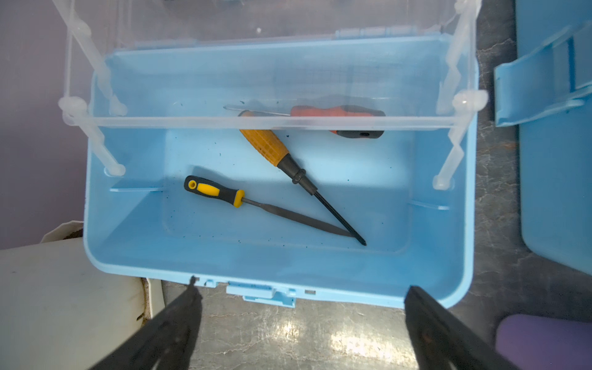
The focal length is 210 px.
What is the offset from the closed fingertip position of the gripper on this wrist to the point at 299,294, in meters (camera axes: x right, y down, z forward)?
(0.002, 0.018, 0.039)

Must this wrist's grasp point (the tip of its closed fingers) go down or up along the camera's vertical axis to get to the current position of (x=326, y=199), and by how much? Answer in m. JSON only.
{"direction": "up", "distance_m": 0.035}

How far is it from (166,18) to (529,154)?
372 mm

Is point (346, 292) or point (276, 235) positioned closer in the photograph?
point (346, 292)

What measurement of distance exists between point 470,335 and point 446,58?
0.135m

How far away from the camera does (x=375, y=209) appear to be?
19.5cm

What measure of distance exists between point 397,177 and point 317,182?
0.244ft

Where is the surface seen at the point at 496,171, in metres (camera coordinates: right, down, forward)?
(0.176, -0.009, 0.182)

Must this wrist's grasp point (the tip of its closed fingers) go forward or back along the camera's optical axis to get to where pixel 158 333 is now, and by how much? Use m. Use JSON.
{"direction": "back", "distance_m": 0.027}

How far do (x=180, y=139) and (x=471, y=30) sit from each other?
0.814 ft

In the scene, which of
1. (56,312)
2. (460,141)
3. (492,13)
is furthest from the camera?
(492,13)

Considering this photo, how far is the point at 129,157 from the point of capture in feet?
0.606

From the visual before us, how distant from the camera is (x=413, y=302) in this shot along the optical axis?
0.292 ft

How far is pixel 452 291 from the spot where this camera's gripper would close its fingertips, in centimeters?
9.5

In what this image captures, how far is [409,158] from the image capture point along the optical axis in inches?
7.53

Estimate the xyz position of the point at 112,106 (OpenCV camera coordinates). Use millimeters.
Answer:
(-147, -56, 164)

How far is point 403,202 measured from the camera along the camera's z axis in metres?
0.192

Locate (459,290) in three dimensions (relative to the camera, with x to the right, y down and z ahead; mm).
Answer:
(95, 59, 121)

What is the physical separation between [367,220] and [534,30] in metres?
0.189

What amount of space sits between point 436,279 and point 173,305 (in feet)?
0.498

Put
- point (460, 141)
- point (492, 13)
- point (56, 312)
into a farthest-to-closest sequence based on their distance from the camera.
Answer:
point (492, 13)
point (56, 312)
point (460, 141)

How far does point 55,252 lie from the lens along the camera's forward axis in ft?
0.600

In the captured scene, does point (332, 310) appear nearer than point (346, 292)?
No

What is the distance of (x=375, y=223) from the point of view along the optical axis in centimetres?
19.5

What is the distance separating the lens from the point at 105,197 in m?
0.169

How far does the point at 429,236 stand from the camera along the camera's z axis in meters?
0.161

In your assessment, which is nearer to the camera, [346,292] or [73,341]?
[346,292]
